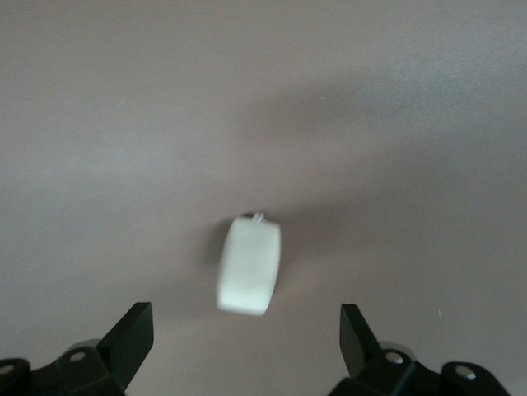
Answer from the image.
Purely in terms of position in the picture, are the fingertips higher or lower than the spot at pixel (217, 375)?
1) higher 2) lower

1

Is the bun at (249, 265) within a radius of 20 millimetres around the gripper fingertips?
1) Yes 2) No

2

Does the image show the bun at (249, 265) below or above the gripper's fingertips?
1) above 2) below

1

